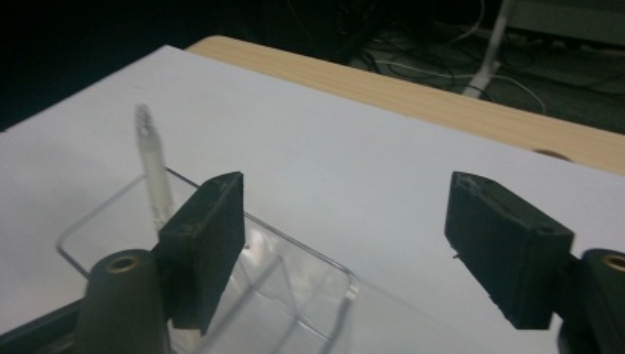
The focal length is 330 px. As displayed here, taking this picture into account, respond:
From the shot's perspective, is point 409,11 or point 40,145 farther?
point 409,11

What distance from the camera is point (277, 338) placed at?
0.21m

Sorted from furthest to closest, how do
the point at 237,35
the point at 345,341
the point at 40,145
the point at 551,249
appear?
the point at 237,35, the point at 40,145, the point at 345,341, the point at 551,249

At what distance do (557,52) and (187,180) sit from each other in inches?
77.67

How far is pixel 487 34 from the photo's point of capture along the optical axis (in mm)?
1747

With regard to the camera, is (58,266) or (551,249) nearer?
(551,249)

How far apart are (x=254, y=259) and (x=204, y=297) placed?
184 mm

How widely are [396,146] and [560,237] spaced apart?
0.26m

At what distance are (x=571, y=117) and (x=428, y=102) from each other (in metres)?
1.26

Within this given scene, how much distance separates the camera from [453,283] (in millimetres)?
225

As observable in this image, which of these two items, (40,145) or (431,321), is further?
(40,145)

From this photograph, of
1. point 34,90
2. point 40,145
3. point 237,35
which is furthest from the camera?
point 237,35

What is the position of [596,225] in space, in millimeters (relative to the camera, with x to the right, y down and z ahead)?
(214, 37, 245)

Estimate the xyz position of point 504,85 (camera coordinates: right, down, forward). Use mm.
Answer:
(857, -408, 1458)

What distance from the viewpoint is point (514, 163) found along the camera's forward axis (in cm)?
29.4

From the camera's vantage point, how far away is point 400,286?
22.6 cm

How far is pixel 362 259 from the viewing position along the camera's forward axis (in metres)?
0.24

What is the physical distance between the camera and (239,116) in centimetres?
37.9

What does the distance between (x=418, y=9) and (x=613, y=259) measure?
1.67 meters

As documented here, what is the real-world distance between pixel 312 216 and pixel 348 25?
161.7 cm

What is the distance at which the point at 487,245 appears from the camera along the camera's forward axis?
0.266ft

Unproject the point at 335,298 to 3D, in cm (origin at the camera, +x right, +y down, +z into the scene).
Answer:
(1.6, 8.3, 22.4)

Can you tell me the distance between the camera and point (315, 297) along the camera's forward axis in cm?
22.6
